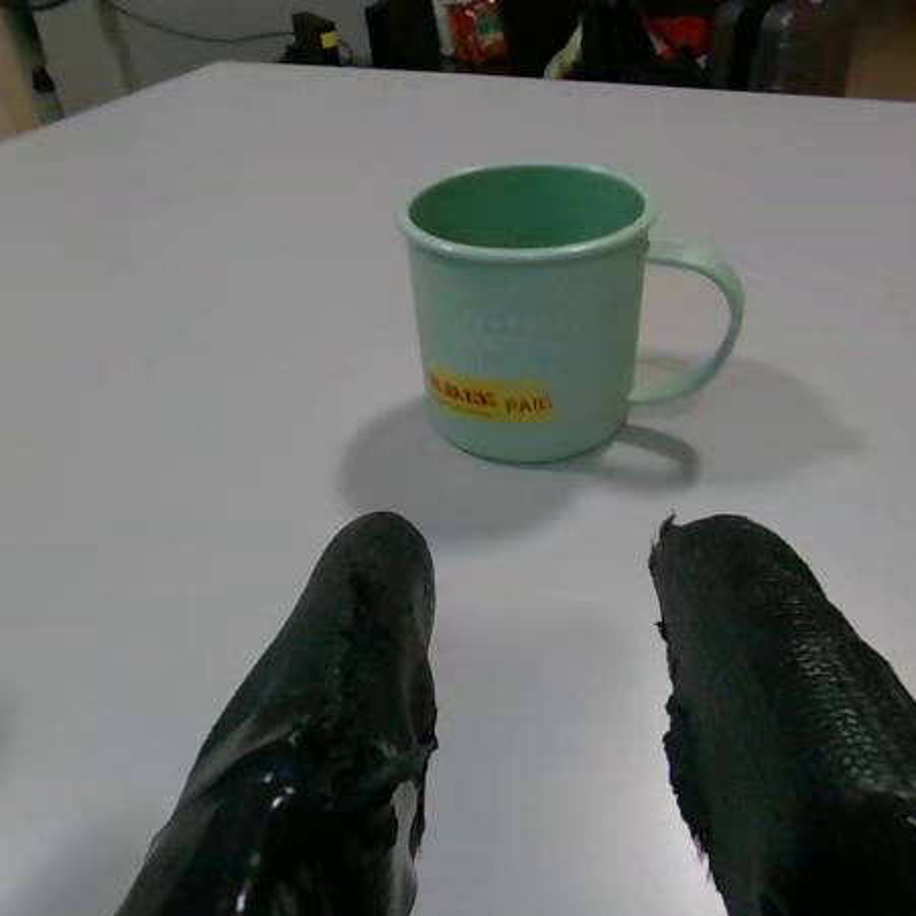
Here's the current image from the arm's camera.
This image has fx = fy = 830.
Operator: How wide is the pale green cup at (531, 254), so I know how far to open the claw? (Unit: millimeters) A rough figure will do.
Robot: 101 millimetres
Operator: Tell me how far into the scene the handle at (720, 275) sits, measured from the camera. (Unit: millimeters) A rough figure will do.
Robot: 257 millimetres
